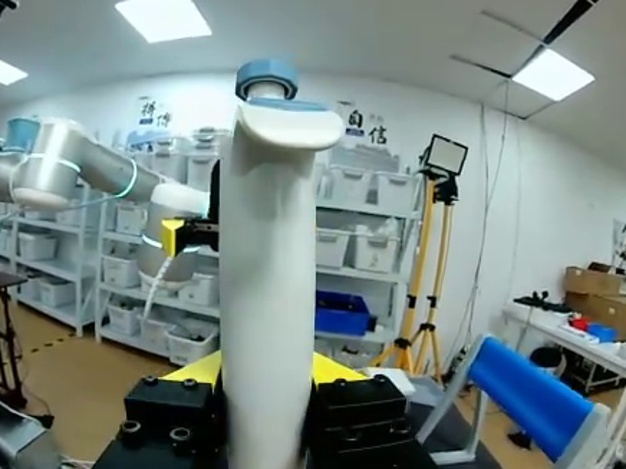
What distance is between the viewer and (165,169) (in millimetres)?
1976

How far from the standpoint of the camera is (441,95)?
8.141 ft

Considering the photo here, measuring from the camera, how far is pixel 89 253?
2.332m

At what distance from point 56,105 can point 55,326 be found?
2727mm

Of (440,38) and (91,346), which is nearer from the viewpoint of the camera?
(440,38)

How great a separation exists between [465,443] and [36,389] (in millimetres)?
2118

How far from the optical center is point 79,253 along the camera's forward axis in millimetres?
1924

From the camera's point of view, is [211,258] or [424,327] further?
[211,258]

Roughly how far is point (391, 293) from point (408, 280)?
533 mm

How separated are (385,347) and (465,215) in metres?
1.332

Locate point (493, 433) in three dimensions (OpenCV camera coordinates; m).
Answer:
(1.326, 1.339, 1.487)

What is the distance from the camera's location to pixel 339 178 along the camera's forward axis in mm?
1969

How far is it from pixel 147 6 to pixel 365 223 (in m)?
2.288

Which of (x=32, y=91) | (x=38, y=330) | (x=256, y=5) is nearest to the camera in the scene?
(x=256, y=5)

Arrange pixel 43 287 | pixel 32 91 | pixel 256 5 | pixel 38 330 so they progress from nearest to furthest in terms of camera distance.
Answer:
pixel 256 5 → pixel 38 330 → pixel 43 287 → pixel 32 91

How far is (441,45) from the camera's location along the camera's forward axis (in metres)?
1.788

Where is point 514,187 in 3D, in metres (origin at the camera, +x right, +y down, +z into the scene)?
(2.006, -0.468, 2.477)

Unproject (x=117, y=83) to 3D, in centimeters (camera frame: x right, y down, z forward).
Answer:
(-207.2, -170.5, 251.1)

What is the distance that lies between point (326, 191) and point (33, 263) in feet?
9.232

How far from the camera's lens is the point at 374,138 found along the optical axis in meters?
2.481

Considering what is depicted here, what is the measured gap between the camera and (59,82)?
2.302m

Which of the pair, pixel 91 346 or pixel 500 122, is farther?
pixel 500 122

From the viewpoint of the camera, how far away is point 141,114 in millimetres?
2509
